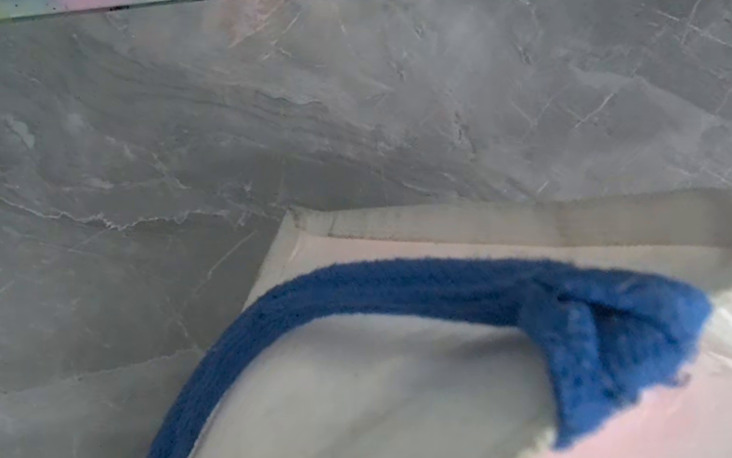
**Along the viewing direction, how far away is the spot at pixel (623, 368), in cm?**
8.5 cm

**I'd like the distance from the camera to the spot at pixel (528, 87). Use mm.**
484 mm

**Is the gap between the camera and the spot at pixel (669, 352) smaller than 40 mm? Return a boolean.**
false

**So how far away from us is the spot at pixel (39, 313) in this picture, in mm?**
328 mm

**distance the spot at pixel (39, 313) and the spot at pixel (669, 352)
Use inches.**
12.9 in

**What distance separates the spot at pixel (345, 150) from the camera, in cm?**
42.0 cm

